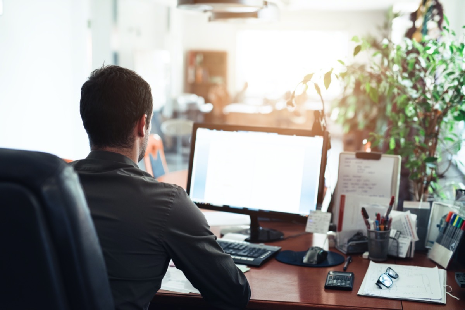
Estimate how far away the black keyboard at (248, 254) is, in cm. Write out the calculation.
Edge pixels: (216, 240), (280, 249)
True span across the line of sight ≈ 22.0 cm
Apparent span = sqrt((280 - 216)^2 + (249 - 240)^2) = 65 px
Focal length ≈ 480 px
Distance = focal length * true span / apparent span = 480 * 22.0 / 65 = 162.5 cm
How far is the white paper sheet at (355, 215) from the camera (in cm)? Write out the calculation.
Edge pixels: (333, 213), (385, 212)
True span across the line of sight ≈ 18.7 cm
Apparent span = sqrt((385 - 333)^2 + (213 - 212)^2) = 52 px
Distance = focal length * true span / apparent span = 480 * 18.7 / 52 = 172.6 cm
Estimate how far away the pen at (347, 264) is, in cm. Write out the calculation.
Edge pixels: (351, 256), (343, 271)
True span across the line of sight ≈ 5.5 cm
Apparent span = sqrt((351 - 343)^2 + (271 - 256)^2) = 17 px
Distance = focal length * true span / apparent span = 480 * 5.5 / 17 = 155.3 cm
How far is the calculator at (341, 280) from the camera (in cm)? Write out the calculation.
Edge pixels: (325, 279), (353, 281)
True span across the line of sight ≈ 8.1 cm
Apparent span = sqrt((353 - 325)^2 + (281 - 279)^2) = 28 px
Distance = focal length * true span / apparent span = 480 * 8.1 / 28 = 138.9 cm
